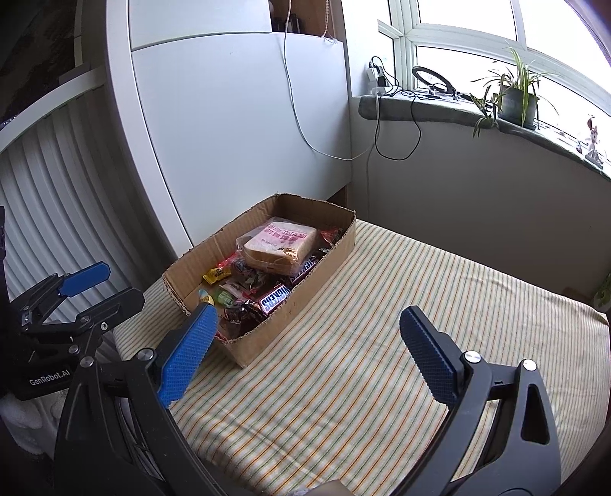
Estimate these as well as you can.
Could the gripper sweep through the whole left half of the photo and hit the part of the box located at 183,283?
yes
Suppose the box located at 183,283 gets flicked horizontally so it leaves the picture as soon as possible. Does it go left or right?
left
